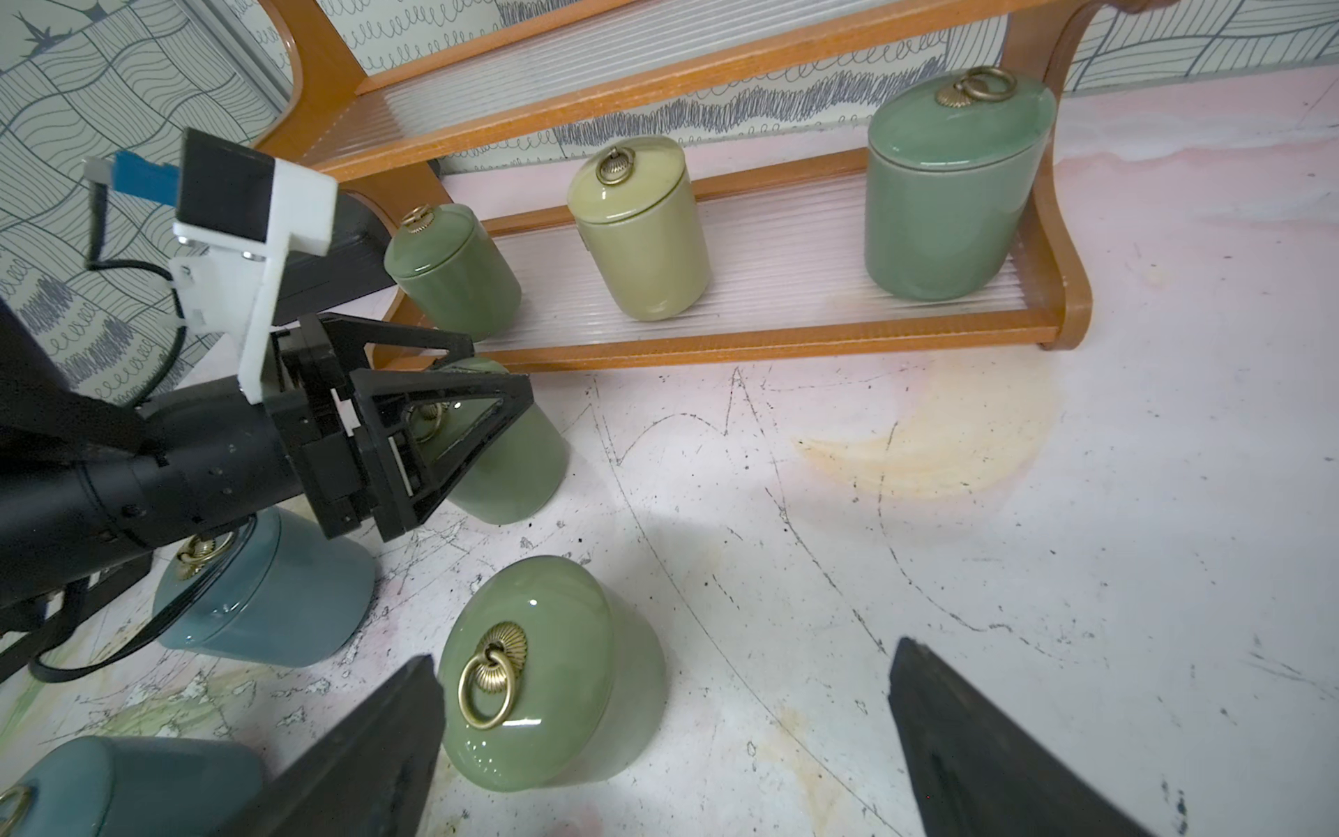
* **depth at the glossy olive-green cylindrical canister at column 959, row 134:** 0.22 m.
* **the yellow-green canister at column 630, row 193 grasp width:** 0.07 m.
* **depth to the yellow-green canister at column 630, row 193:** 0.27 m.
* **the glossy olive-green cylindrical canister at column 959, row 134 measured width:** 0.08 m.
